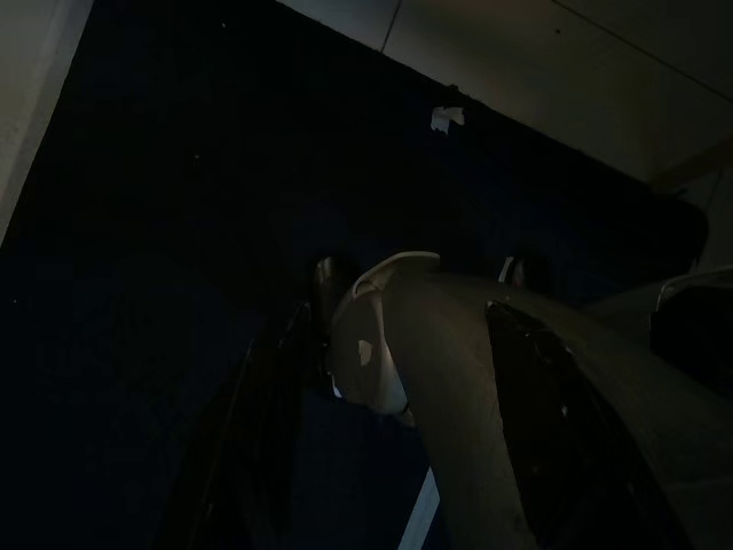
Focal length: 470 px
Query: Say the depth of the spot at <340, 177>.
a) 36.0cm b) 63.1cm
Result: b) 63.1cm
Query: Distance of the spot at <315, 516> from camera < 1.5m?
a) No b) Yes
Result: b) Yes
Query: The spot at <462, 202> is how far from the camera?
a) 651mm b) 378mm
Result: a) 651mm
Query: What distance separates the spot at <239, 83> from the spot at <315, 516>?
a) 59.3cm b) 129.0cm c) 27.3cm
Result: a) 59.3cm
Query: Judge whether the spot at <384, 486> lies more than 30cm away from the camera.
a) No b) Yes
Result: b) Yes
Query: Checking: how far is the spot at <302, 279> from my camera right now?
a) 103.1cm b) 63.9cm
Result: b) 63.9cm
